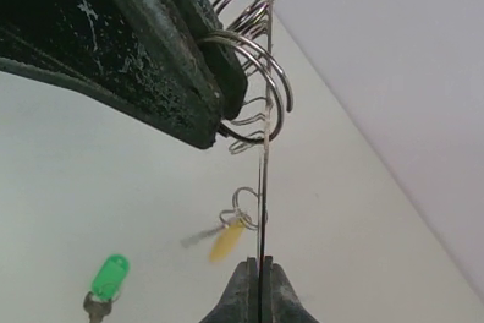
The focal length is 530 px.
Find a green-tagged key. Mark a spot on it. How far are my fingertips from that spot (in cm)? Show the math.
Where the fingertips would meet: pixel (258, 273), depth: about 14.9 cm
Green-tagged key: pixel (114, 268), depth: about 49.0 cm
Ahead = object depth - fingertip depth = 49.0 - 14.9 = 34.1 cm
Right of the fingertips: about -13.8 cm
Down from the fingertips: about 3.4 cm
Straight-line distance = sqrt(ahead^2 + right^2 + down^2) = sqrt(34.1^2 + (-13.8)^2 + 3.4^2) = 36.9 cm
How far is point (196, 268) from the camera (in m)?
0.545
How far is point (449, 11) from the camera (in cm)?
69.0
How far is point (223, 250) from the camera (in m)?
0.575
